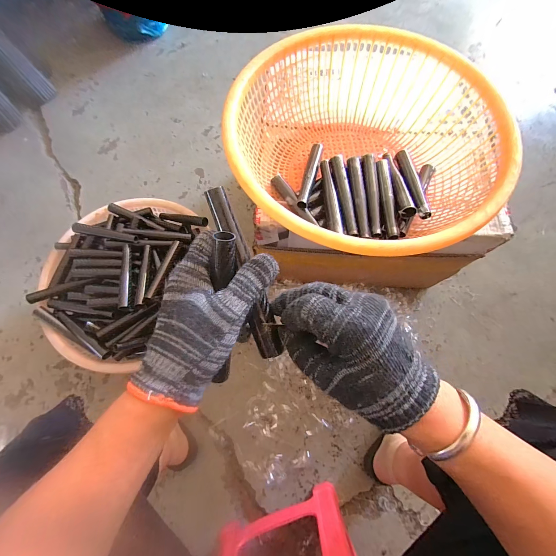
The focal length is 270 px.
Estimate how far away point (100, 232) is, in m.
0.589
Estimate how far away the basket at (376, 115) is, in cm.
44.0
